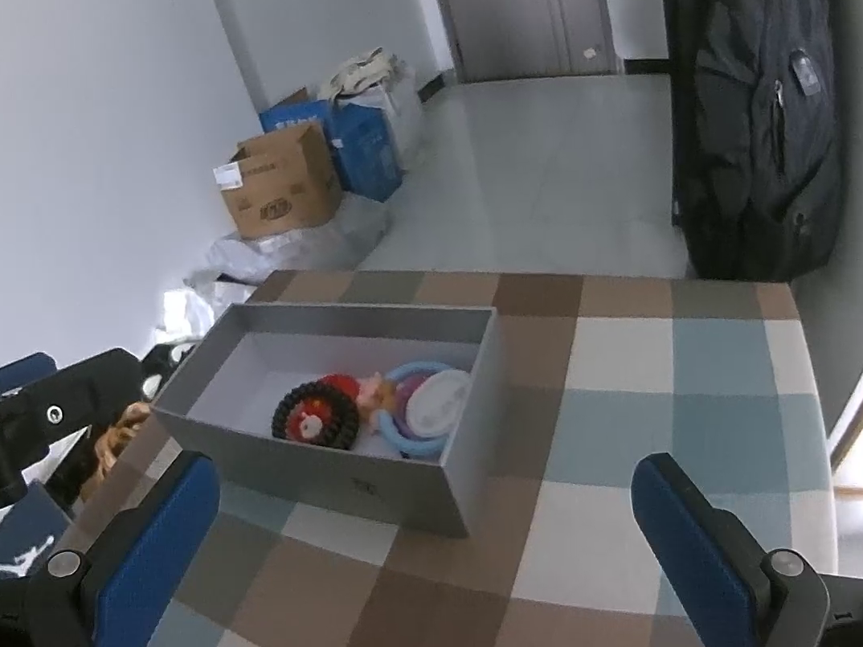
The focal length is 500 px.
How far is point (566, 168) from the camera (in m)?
1.442
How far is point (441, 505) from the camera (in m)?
0.203
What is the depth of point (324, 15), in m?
1.562
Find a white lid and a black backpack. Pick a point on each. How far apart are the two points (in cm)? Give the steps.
White lid: pixel (435, 407), depth: about 25.6 cm
Black backpack: pixel (756, 103), depth: about 32.4 cm
Gap across the image: about 35.5 cm
Depth gap = 32.4 - 25.6 = 6.8 cm
Total distance = sqrt(gap across the image^2 + depth gap^2) = sqrt(35.5^2 + 6.8^2) = 36.1 cm
